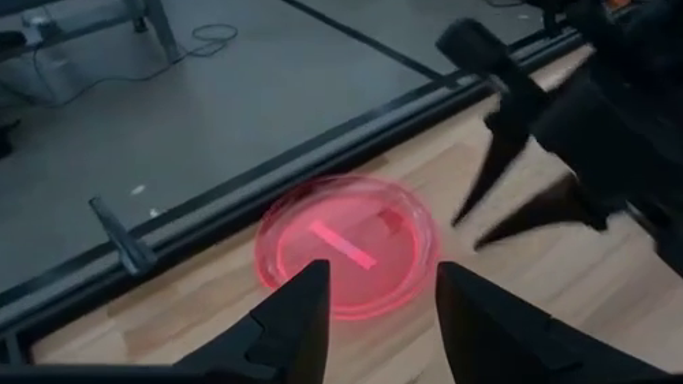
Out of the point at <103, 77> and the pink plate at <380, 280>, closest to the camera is the pink plate at <380, 280>.
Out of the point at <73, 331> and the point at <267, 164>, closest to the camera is the point at <73, 331>.
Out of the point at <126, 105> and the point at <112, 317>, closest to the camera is the point at <112, 317>.
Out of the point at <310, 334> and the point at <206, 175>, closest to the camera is the point at <310, 334>.
